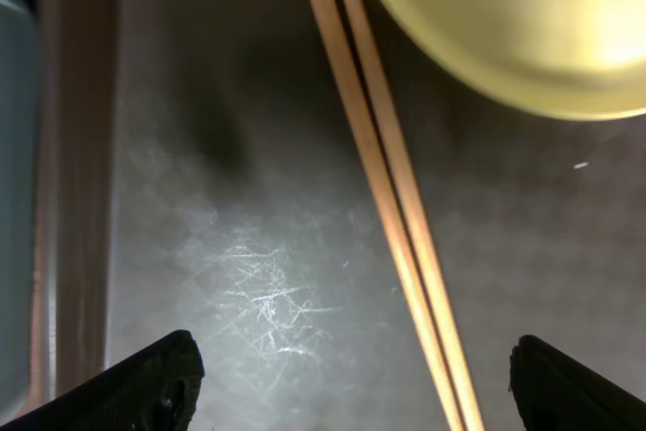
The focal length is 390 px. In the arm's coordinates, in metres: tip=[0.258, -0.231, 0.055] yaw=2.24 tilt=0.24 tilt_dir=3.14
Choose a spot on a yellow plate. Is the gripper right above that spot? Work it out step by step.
Yellow plate: pixel (572, 59)
Spot straight below the gripper: (329, 260)
Gap right in the image ≈ 0.090 m
Gap up in the image ≈ 0.077 m
Image right, in the arm's axes = (cos(yaw), sin(yaw)) = (cos(2.24), sin(2.24)) = (-0.620, 0.784)
Image up, in the arm's axes = (-sin(yaw), cos(yaw)) = (-0.784, -0.620)
Move = gap right × image right + gap up × image up = 0.090 × (-0.620, 0.784) + 0.077 × (-0.784, -0.620) = (-0.116, 0.023) m
Goal = tip + move = (0.258, -0.231) + (-0.116, 0.023) = (0.142, -0.208) m
Length of the move = √((-0.116)² + 0.023²) = 0.118 m
Lined up (within 0.02 m)? 0.118 ≥ 0.02, so no
